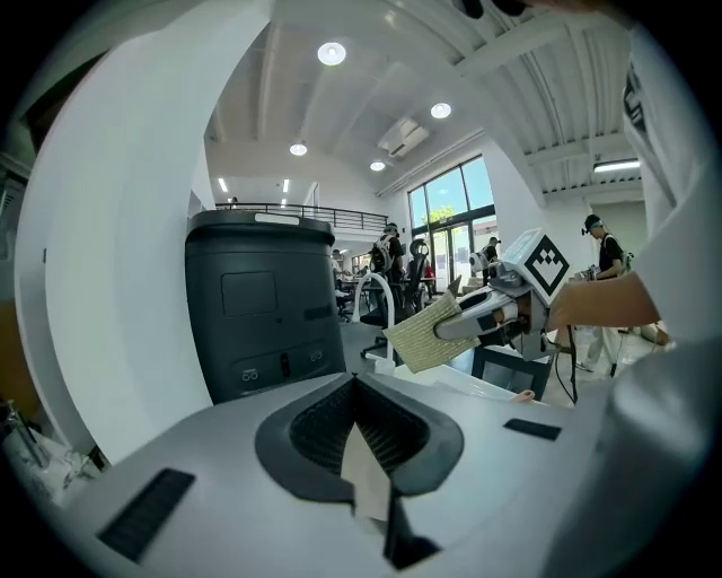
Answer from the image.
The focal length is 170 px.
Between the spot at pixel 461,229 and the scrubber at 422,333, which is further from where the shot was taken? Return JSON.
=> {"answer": "spot at pixel 461,229"}
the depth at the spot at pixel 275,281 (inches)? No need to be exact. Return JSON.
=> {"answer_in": 18}
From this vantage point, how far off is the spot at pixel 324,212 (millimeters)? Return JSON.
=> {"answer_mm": 5162}
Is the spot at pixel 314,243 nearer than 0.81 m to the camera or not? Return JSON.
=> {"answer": true}
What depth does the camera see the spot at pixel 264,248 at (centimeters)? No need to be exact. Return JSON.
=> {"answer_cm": 44}
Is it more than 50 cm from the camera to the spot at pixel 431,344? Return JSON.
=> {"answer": false}
